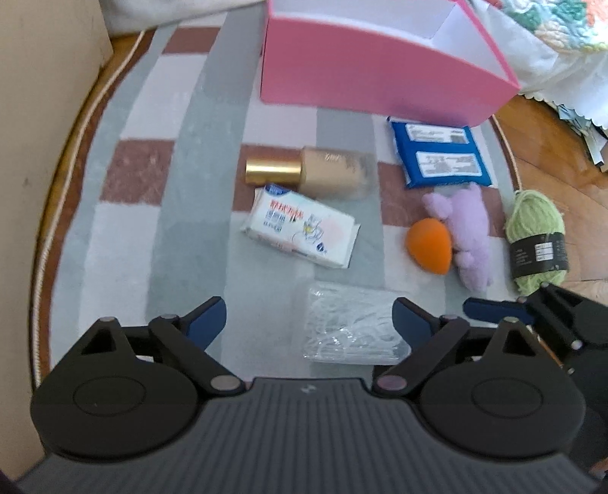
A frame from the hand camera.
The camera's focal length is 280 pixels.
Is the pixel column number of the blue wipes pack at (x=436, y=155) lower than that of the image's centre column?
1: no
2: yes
1: no
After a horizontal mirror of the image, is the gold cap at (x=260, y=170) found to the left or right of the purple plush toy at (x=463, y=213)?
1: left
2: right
2: right
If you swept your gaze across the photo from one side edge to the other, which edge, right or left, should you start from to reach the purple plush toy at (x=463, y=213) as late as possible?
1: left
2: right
1: left
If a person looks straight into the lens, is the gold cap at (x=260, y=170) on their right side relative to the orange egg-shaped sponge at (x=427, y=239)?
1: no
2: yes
2: yes
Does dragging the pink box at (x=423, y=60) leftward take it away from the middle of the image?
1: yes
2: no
2: no
